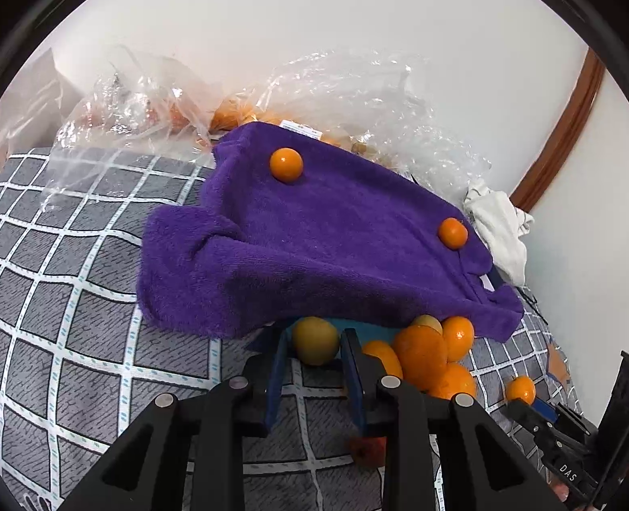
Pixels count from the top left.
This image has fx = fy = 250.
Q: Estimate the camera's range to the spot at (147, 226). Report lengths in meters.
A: around 0.100 m
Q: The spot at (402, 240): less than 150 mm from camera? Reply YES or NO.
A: NO
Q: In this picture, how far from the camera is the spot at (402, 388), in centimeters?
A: around 7.1 cm
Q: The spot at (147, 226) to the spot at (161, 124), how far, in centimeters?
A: around 15.5 cm
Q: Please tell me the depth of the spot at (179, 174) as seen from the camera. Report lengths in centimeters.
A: around 18.1 cm
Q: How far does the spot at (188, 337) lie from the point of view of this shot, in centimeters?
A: around 10.5 cm
